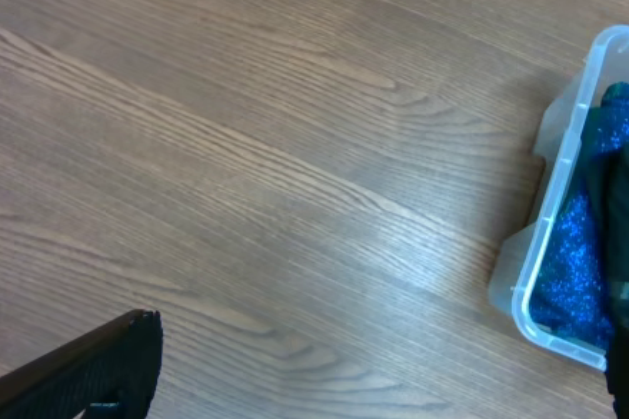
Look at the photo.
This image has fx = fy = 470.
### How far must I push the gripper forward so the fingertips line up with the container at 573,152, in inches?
10.6 inches

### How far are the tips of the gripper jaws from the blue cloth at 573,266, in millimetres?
313 millimetres

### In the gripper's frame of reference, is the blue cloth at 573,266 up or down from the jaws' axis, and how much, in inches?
Down: 6.1 inches

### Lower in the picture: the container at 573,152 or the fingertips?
The fingertips

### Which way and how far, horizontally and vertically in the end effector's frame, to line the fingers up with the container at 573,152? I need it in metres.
Right: 0.153 metres; down: 0.074 metres

